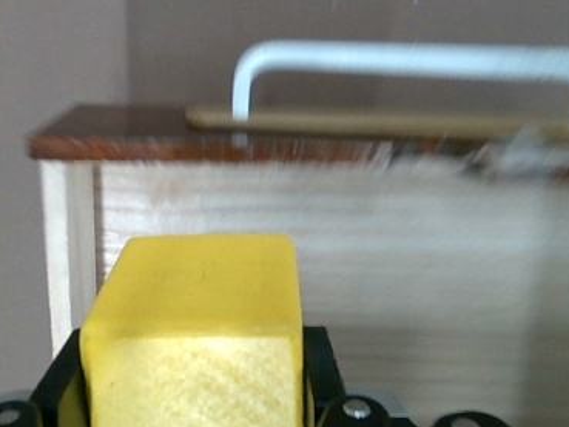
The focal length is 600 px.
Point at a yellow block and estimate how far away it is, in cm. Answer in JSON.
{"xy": [188, 366], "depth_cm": 13.3}
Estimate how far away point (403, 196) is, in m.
0.309
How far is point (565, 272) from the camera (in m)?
0.321
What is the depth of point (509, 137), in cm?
23.8
